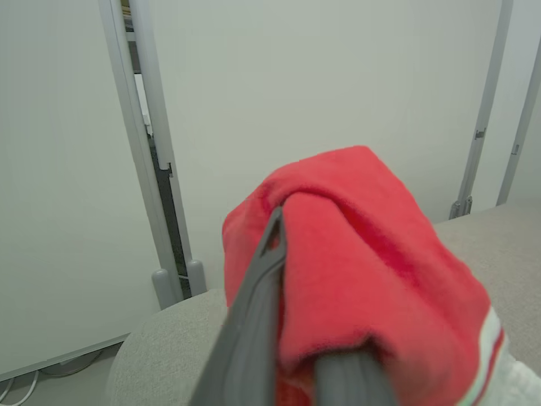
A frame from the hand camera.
From the camera's point of view, which is nearer: the point at (362, 73) or the point at (10, 269)?
=> the point at (10, 269)
Could you estimate how far the point at (508, 235) is from the camera?
=> 20.5 in
So how far away from us is the point at (30, 312) in this picture?
=> 24.5 in
Which has the larger distance to the camera, the point at (384, 137) or the point at (501, 203)?
=> the point at (501, 203)
How far is it from the point at (501, 203) over to the point at (508, 235)?
=> 22.7 in
How far does the camera sit from the point at (190, 246)?
=> 28.1 in
